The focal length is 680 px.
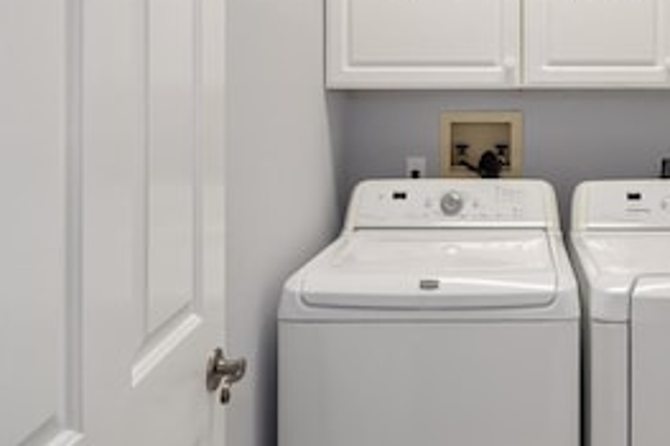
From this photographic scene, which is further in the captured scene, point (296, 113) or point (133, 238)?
point (296, 113)

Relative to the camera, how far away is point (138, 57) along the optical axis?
89 centimetres

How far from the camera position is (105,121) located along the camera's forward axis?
0.81 metres

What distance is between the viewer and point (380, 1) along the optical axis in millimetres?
2035

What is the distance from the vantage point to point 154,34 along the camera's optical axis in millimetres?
927

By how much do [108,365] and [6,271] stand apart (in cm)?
20

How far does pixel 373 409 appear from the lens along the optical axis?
5.44 feet

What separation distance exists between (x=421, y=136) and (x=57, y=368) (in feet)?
5.65

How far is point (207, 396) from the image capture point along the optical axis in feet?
3.94

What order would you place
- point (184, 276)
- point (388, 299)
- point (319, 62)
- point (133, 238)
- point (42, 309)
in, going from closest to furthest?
point (42, 309), point (133, 238), point (184, 276), point (388, 299), point (319, 62)

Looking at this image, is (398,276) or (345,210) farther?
(345,210)

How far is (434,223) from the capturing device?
6.88 feet

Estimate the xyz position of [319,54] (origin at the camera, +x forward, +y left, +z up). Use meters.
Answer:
(2.05, 0.04, 0.50)

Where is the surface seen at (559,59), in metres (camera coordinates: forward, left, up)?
(1.94, -0.68, 0.49)

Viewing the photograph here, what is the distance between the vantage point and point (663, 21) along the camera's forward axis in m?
1.84

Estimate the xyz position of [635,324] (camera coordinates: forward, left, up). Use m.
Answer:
(1.47, -0.67, -0.23)

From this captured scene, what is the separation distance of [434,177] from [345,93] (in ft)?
1.38

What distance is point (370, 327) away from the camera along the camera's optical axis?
1.64 meters

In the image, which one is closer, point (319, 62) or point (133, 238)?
point (133, 238)

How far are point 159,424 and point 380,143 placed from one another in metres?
1.52

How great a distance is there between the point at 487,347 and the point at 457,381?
0.10m

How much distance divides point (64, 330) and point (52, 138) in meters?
0.19

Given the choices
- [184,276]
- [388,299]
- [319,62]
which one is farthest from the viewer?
[319,62]
